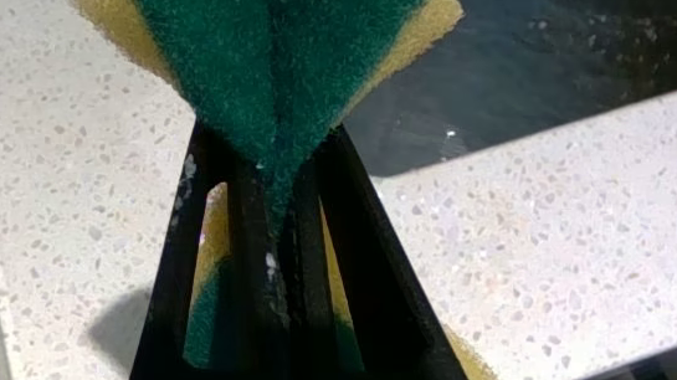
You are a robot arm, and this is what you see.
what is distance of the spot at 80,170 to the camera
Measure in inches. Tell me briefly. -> Maybe 13.0 in.
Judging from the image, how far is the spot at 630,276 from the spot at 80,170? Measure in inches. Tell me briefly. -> Approximately 8.8 in.
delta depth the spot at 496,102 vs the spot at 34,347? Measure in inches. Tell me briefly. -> Estimated 13.6 in.
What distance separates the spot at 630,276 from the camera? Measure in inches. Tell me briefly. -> Looks like 13.4 in.
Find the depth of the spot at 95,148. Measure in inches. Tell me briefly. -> The spot at 95,148 sits about 13.2 in away.
